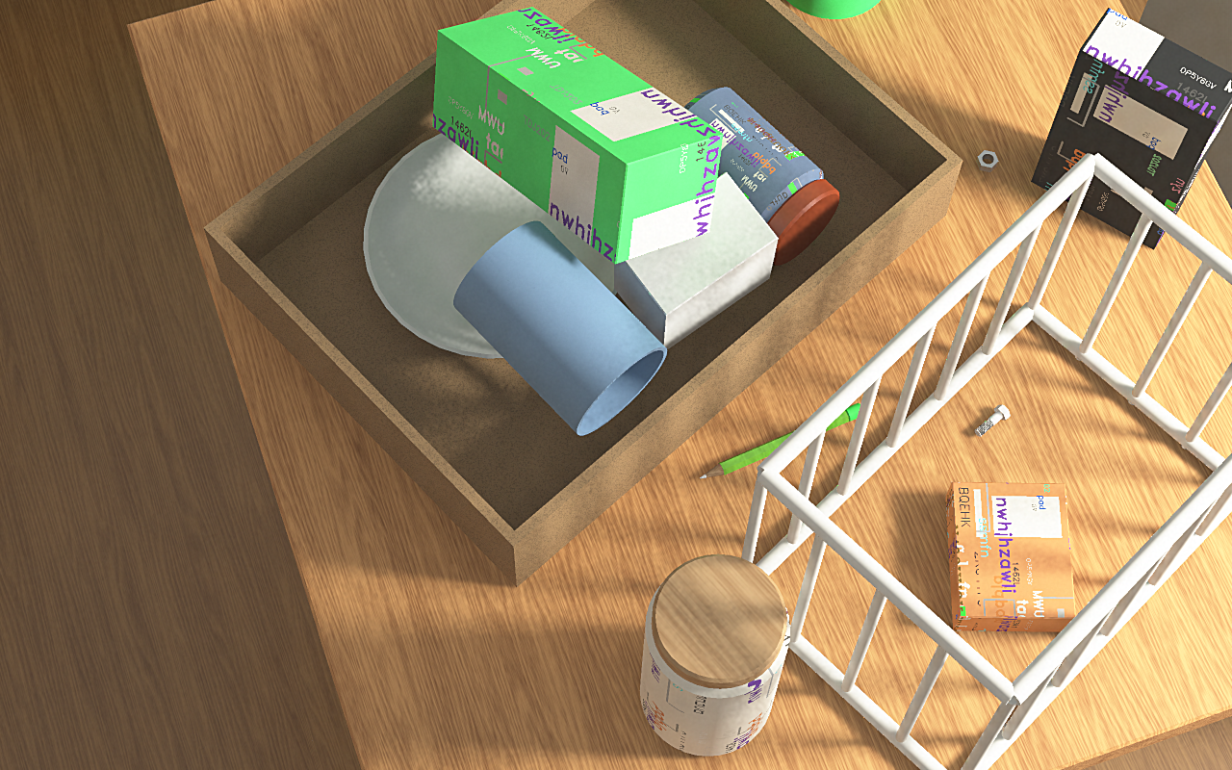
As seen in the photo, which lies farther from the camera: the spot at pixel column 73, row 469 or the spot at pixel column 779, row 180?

spot at pixel column 73, row 469

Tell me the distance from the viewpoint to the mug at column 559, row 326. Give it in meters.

1.34

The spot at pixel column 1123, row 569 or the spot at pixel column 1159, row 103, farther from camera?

spot at pixel column 1159, row 103

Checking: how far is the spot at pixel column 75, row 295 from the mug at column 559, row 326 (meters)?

0.99

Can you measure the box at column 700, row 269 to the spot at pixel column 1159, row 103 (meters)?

0.31

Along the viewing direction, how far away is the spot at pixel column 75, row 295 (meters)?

2.19

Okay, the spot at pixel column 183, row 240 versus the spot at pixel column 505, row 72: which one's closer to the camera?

spot at pixel column 505, row 72

